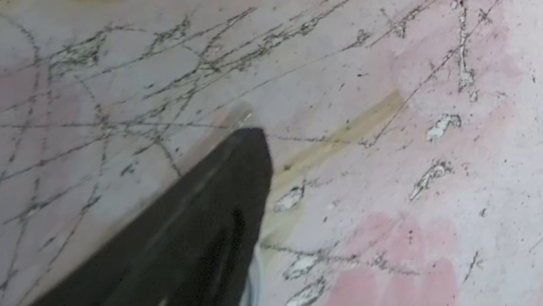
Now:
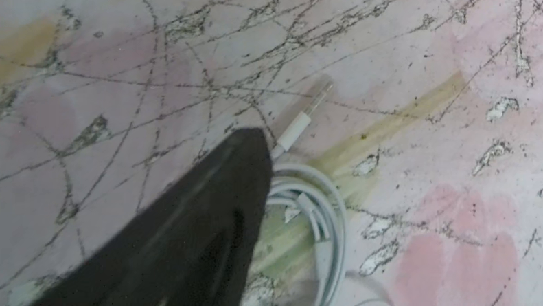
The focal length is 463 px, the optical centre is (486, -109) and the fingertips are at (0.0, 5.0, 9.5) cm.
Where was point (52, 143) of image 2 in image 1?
out of view
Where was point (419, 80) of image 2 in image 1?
[351, 102]
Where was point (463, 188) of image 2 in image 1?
[399, 215]
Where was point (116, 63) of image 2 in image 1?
out of view
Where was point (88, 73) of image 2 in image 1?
out of view
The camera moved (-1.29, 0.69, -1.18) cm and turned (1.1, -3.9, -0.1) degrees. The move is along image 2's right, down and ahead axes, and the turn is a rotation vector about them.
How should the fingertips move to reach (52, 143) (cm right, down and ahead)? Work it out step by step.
Match in image 1: out of view, so can't triangulate
Depth by eye ≈ 14.3 cm
Right of the camera ≈ -13.5 cm
Down from the camera ≈ 7.3 cm
From the fingertips = (right, down, depth) − fingertips = (-13.5, 7.3, 14.3) − (0.0, 5.0, 9.5) = (-13.5, 2.3, 4.8) cm
Would closing now pinch that exact spot? no
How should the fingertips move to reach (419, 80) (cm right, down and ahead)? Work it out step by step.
Match in image 1: (351, 102)
Lens distortion: small
With the camera's turn undone = (351, 102) rotated by (-1.1, 3.9, 0.1) degrees = (383, 109)
Shift in x = 383 − 419 = -36 px
Pixels from centre = 383 − 486 = -103 px
Depth = (focal length × move right − pixels from centre × move ahead) / shift = (463 × (-1.29) − (-103) × (-1.18)) / (-36) = (-597.27 − 121.54) / (-36) = -718.81 / (-36) = 20.0 cm
Right of the camera ≈ -2.9 cm
Down from the camera ≈ 7.7 cm
From the fingertips = (right, down, depth) − fingertips = (-2.9, 7.7, 20.0) − (0.0, 5.0, 9.5) = (-2.9, 2.7, 10.5) cm
Would closing now pinch that exact spot? no
